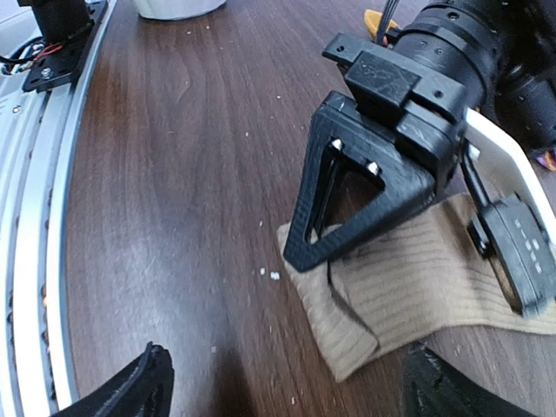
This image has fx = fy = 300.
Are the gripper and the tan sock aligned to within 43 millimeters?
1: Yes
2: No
2

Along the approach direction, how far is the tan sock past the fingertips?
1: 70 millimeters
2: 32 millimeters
1

